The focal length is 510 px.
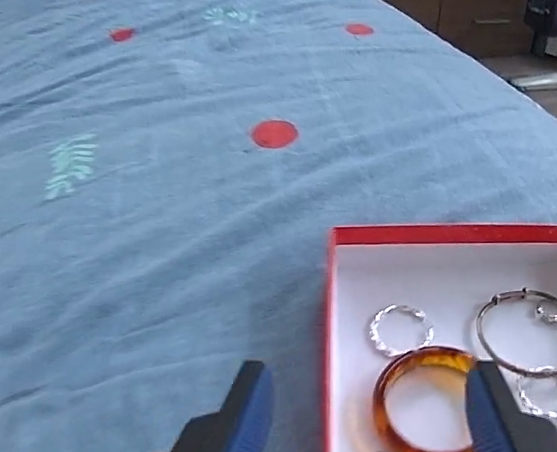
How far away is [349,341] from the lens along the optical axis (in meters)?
0.30

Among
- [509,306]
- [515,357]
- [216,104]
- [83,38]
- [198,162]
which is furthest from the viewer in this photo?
[83,38]

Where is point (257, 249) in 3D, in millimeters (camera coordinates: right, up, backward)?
(-15, -17, -359)

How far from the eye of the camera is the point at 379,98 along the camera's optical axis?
511 millimetres

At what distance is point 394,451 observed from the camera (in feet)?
0.80

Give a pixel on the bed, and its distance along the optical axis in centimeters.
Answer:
[132,116], 51.8 centimeters

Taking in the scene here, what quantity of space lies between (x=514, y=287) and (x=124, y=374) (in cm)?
26.0

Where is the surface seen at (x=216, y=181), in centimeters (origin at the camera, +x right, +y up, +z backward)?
(-5.2, 3.7, -42.1)

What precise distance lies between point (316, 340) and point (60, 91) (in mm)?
471

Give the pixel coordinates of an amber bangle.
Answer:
(419,411)

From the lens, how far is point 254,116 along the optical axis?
0.50m

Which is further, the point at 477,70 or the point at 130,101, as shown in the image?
the point at 477,70

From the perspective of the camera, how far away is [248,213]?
0.39m

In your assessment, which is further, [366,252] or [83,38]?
[83,38]

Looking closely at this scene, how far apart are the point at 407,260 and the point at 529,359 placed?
0.344 ft

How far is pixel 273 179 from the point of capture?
16.46 inches

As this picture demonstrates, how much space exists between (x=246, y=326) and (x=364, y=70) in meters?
0.38

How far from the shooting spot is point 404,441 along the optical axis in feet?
0.80

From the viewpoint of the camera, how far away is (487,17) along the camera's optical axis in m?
1.59
